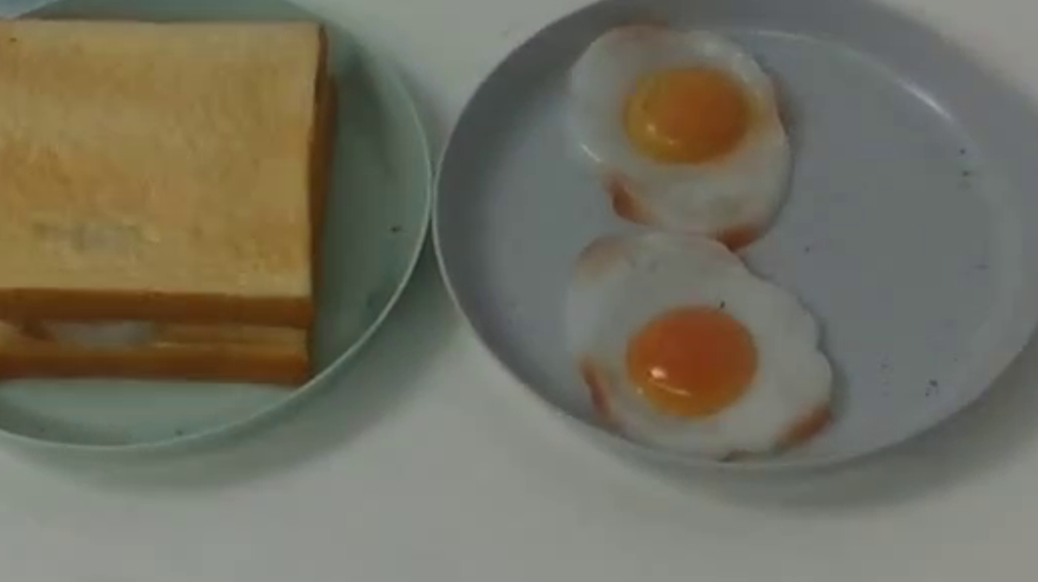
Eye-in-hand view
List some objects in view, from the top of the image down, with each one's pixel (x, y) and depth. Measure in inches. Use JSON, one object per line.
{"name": "fried egg", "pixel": [685, 131], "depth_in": 23.0}
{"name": "fried egg", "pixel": [677, 346], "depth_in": 21.4}

